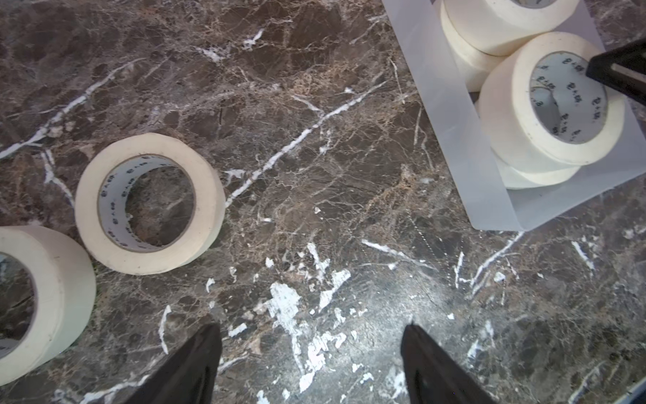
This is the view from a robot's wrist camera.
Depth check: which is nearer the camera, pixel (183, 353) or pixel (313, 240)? Pixel (183, 353).
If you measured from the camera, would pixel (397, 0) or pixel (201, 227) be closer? Pixel (201, 227).
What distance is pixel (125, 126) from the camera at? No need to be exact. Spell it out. Twenty-three centimetres.
